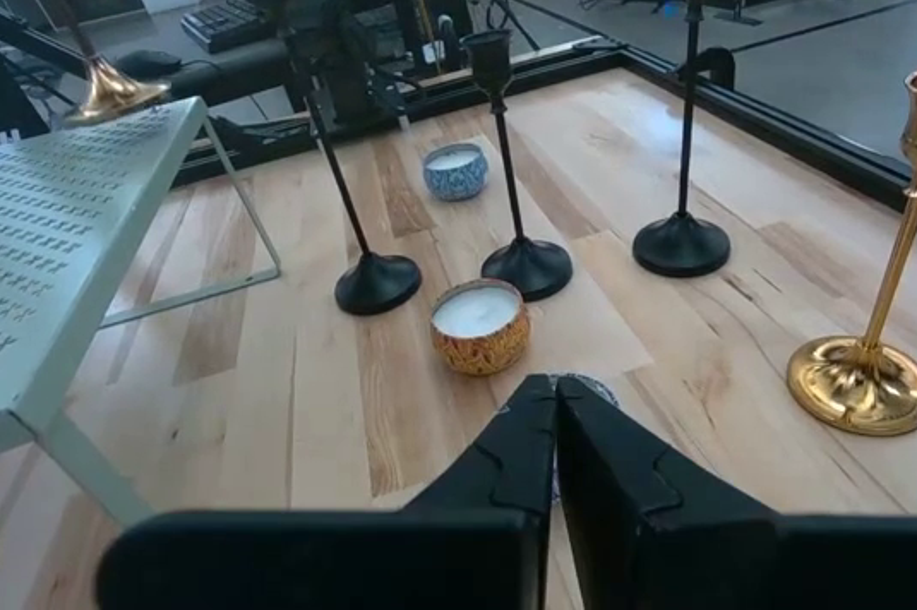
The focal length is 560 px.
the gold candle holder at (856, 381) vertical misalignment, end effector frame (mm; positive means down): 77
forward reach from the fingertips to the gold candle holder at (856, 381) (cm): 14.8
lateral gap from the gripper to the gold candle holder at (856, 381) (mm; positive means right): 166
